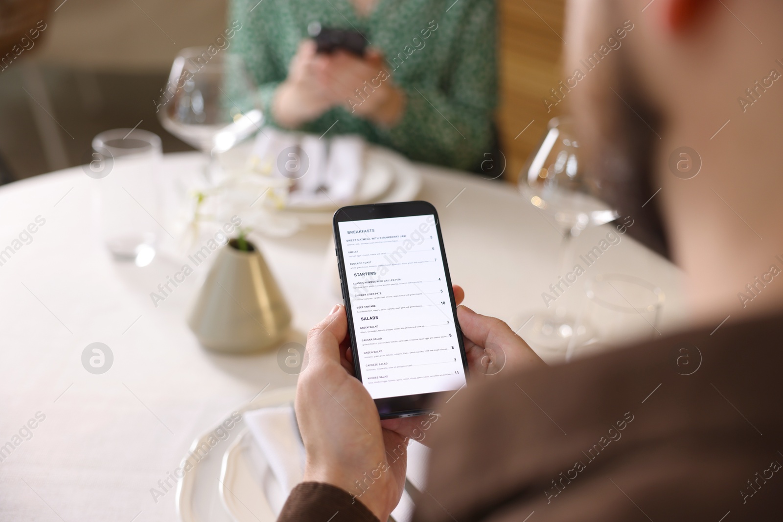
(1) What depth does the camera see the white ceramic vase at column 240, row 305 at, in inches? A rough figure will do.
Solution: 29 in
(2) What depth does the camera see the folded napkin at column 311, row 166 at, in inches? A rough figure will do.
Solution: 39 in
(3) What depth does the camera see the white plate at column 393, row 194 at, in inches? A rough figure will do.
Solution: 38 in
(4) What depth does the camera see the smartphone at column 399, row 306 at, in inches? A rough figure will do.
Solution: 25 in
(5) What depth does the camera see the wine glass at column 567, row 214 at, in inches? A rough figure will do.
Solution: 32 in
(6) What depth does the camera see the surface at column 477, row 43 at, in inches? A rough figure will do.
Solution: 48 in
